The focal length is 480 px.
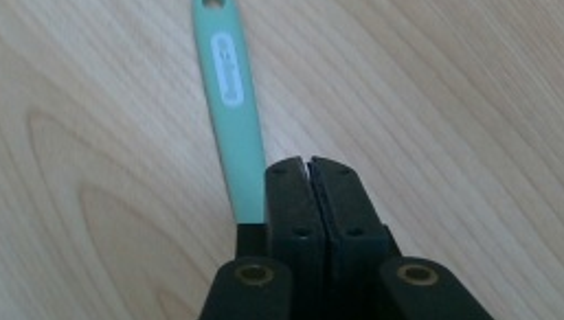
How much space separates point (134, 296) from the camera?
13.5 cm

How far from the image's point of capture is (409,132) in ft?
0.517

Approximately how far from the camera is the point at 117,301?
13.4cm

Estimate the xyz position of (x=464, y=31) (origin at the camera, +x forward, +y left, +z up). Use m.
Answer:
(0.168, -0.063, 0.044)

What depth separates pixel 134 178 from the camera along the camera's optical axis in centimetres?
14.1

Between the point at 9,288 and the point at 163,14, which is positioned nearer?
the point at 9,288

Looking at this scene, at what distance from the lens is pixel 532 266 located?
0.156m

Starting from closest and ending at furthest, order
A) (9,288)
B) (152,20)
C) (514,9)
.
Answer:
(9,288)
(152,20)
(514,9)

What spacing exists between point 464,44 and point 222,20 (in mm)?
83

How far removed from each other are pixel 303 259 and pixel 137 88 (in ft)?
0.297

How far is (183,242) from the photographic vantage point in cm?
14.0

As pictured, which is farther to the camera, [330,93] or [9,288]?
[330,93]

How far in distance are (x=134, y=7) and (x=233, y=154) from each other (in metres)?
0.057

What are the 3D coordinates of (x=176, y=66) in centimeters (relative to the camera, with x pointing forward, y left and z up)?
(14.9, 3.3, 2.9)

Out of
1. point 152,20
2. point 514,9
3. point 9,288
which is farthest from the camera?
point 514,9

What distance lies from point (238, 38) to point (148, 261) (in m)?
0.074

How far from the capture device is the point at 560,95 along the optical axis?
0.555 feet

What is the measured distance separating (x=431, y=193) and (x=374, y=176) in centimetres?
2.0

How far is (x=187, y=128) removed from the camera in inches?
5.76

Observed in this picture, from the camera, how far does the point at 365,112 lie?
15.6 centimetres

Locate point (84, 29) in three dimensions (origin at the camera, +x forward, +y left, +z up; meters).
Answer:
(0.146, 0.062, 0.041)

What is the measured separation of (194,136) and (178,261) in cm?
3.8
